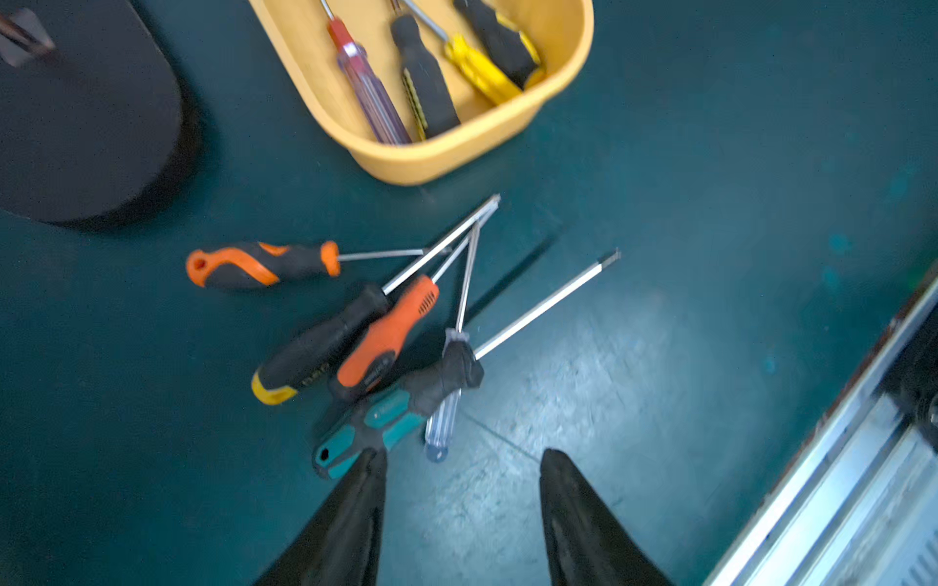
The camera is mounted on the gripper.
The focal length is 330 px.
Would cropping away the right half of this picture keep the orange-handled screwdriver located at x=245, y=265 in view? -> yes
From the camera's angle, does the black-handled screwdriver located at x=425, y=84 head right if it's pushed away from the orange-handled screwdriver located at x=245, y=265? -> yes
